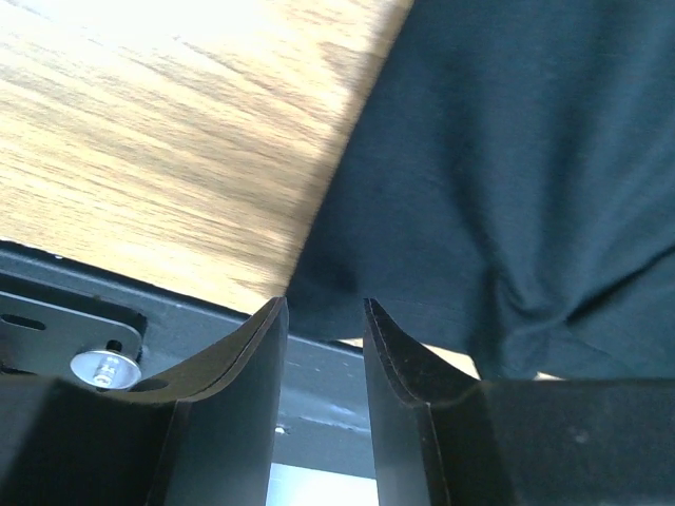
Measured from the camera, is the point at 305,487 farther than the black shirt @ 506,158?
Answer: Yes.
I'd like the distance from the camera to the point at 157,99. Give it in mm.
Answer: About 118 millimeters.
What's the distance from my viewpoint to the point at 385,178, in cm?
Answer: About 13.6 centimeters.
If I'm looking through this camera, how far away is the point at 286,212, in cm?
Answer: About 14.6 centimeters.
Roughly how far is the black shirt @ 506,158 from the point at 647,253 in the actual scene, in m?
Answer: About 0.081 meters.
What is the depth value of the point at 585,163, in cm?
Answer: About 12.4 centimeters.
